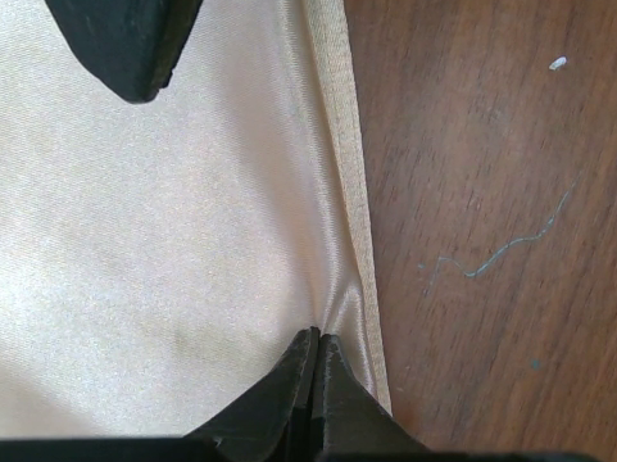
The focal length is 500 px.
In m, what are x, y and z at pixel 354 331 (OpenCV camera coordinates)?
(0.014, 0.030, 0.146)

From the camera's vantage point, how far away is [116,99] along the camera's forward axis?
149mm

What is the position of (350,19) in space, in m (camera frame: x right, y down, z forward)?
(0.013, -0.061, 0.148)

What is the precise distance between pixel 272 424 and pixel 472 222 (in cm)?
9.5

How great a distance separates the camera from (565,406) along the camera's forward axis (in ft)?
0.494

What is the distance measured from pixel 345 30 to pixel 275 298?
0.264 feet

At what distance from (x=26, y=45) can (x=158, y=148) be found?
46mm

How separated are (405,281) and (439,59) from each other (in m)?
0.067

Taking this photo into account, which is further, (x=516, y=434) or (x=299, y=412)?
(x=516, y=434)

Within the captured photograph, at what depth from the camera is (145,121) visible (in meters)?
0.149

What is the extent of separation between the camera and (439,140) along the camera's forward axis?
0.488 feet

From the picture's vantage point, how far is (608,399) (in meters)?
0.150

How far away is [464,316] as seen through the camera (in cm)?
15.1

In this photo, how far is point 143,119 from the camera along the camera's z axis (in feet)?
0.489

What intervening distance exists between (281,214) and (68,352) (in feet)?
0.255

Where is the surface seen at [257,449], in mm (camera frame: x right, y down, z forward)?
(-7, 30, 67)

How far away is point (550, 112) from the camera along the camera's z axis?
0.146 metres

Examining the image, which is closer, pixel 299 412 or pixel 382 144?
pixel 299 412

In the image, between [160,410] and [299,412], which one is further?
[160,410]

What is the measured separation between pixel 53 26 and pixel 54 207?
0.166 feet

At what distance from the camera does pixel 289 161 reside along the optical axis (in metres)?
0.145
